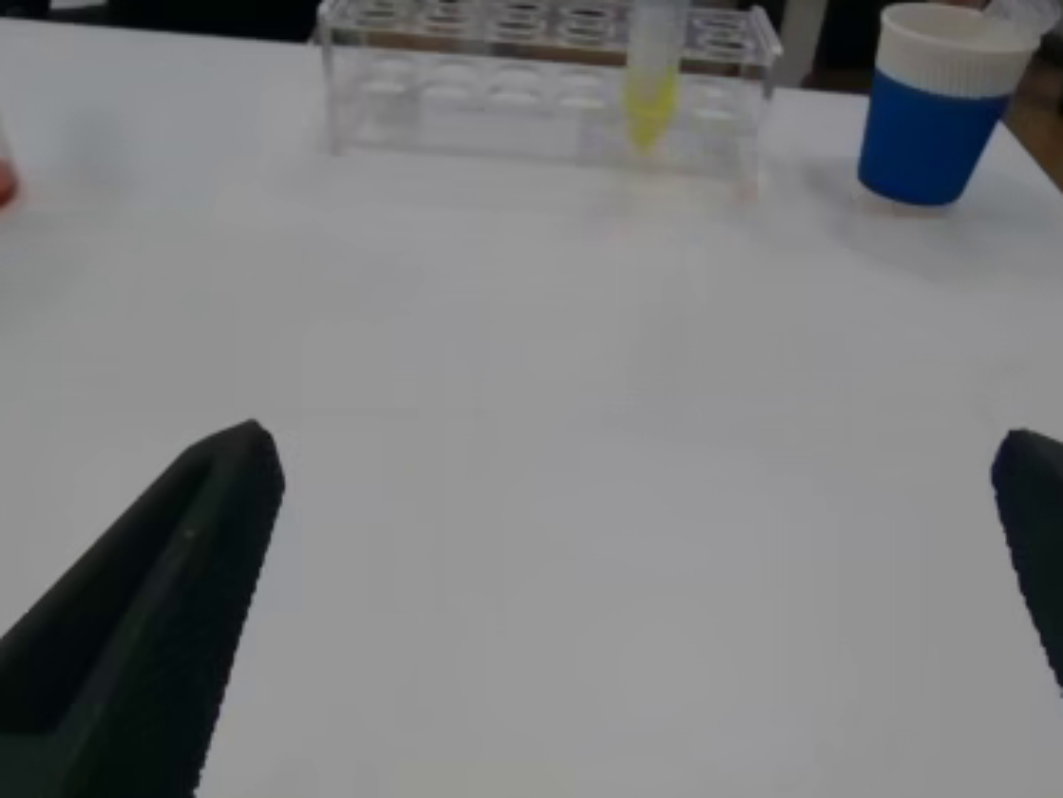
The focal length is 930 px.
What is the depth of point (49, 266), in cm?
41.1
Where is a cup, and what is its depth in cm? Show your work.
Location: (958, 49)
Endpoints: (869, 95), (1002, 116)
Size in pixels = √((1002 − 869)² + (116 − 95)²) = 135 px
True size ≈ 6.6 cm
Distance = focal length × true size ÷ size in pixels = 930 × 6.6 ÷ 135 = 45.5 cm
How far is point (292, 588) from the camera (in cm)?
28.1
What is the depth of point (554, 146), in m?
0.530
